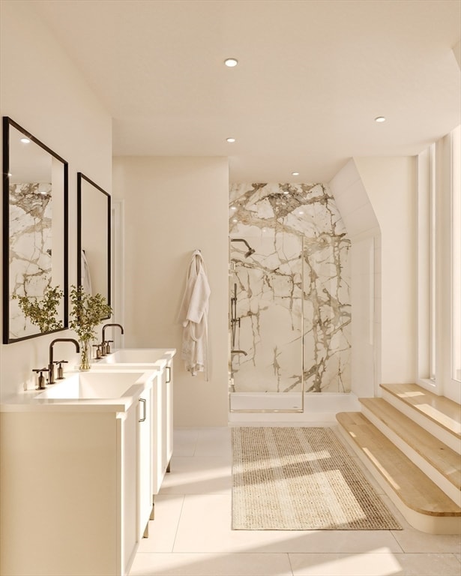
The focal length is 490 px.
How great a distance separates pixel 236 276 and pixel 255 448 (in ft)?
6.13

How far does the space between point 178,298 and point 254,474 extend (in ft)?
5.92

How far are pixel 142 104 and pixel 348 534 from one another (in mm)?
2968

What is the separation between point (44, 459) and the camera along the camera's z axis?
6.09 feet

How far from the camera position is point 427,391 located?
14.4ft

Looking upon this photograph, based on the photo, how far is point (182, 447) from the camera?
4074 millimetres

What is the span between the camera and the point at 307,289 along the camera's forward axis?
18.6 feet

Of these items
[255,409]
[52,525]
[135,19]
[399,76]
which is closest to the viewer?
[52,525]

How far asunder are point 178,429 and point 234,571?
7.64 feet

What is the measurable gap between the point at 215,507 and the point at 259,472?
64 cm

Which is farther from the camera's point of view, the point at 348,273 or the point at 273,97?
the point at 348,273

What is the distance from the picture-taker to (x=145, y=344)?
183 inches

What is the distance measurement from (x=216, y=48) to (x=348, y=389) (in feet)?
13.8

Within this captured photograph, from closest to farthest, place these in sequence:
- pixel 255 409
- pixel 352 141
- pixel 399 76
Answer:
pixel 399 76 < pixel 352 141 < pixel 255 409

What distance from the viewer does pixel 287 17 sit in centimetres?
230

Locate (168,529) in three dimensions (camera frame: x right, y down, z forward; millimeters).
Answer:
(-344, 1336, 2697)

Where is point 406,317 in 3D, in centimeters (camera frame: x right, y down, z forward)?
(171, 29, 473)

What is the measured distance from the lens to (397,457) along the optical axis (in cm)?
352

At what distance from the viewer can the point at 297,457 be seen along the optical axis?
3.86 m

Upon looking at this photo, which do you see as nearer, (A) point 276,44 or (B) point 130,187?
(A) point 276,44

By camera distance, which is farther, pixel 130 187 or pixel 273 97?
pixel 130 187

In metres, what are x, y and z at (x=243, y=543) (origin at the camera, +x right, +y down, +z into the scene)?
(0.07, 1.35, 2.57)

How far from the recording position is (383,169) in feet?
15.4
